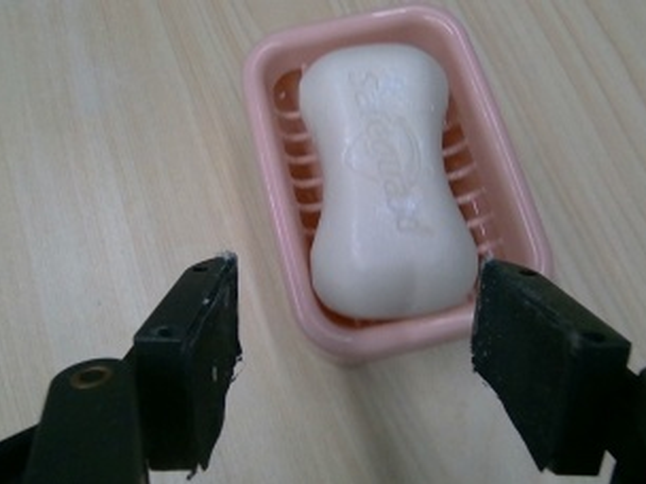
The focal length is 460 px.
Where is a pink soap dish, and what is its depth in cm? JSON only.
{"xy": [485, 181], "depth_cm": 16.3}
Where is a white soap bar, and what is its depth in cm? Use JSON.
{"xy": [396, 253], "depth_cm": 13.3}
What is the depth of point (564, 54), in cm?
20.1
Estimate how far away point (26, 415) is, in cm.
17.0
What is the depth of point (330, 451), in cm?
16.5
